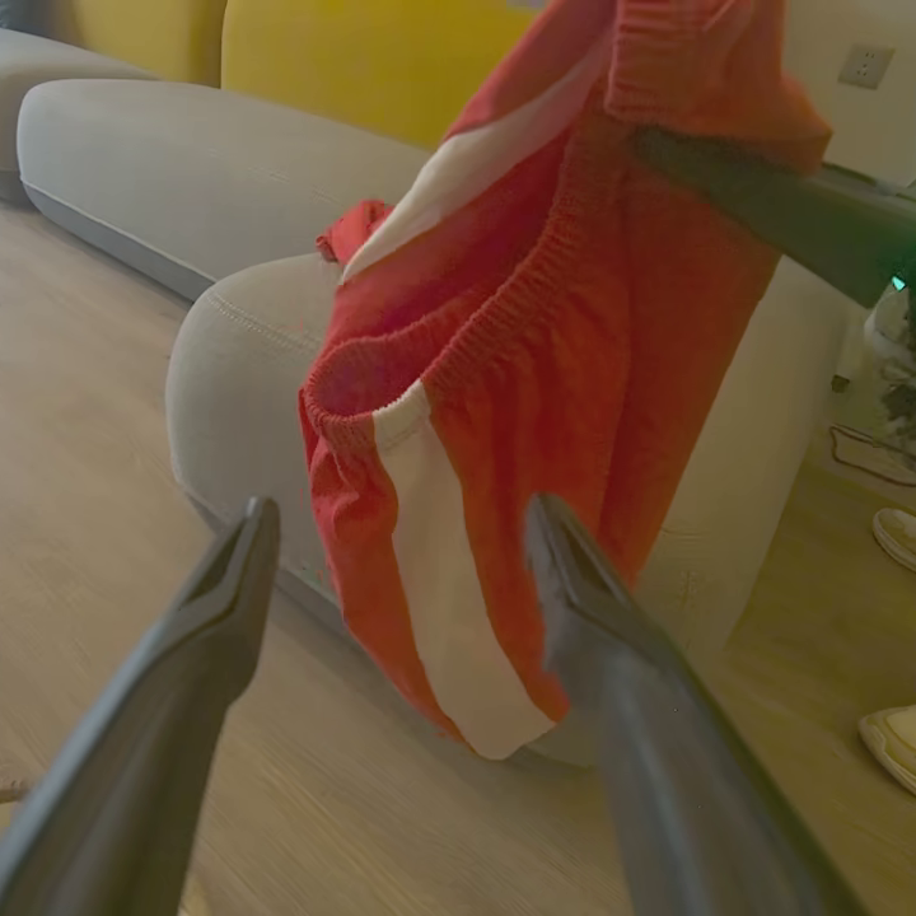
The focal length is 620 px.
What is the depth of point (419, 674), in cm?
27.0
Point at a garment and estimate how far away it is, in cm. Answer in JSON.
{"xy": [552, 288], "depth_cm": 18.4}
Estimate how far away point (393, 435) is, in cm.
20.7
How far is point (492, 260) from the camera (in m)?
0.191
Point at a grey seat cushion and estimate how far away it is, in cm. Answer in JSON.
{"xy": [196, 176], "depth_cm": 113.3}
